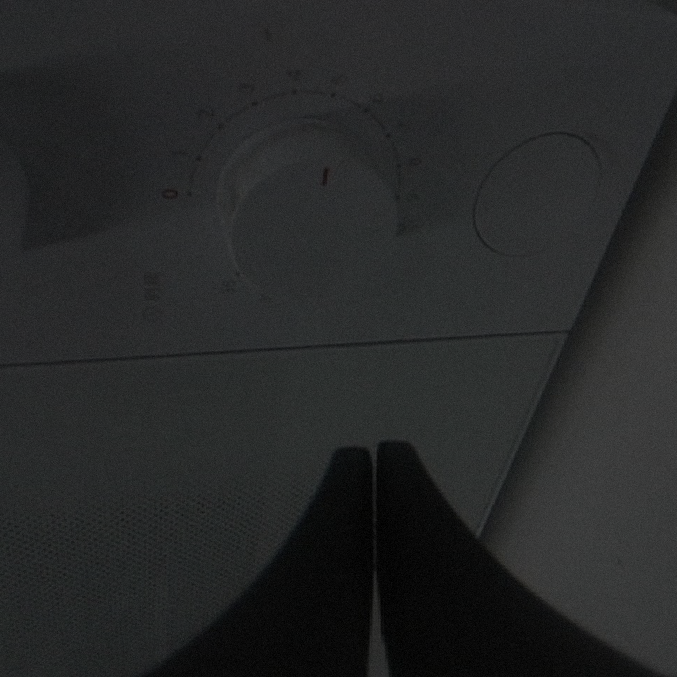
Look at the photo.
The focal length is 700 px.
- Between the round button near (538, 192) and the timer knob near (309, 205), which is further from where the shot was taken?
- The round button is farther.
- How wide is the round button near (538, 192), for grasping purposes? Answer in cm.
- I'd put it at 3.4 cm.
